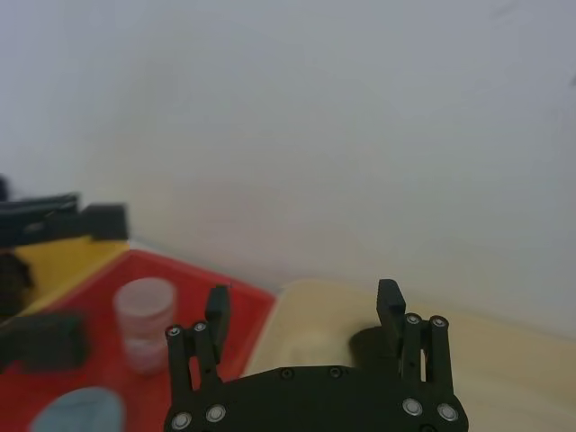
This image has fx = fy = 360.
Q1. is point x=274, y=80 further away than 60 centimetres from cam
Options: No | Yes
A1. No

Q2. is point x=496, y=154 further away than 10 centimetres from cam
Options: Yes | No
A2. Yes

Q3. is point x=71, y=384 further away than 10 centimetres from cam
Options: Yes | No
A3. Yes

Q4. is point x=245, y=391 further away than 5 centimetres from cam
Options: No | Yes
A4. Yes

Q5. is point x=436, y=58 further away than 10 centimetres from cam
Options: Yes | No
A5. Yes

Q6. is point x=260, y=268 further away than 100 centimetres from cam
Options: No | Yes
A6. No

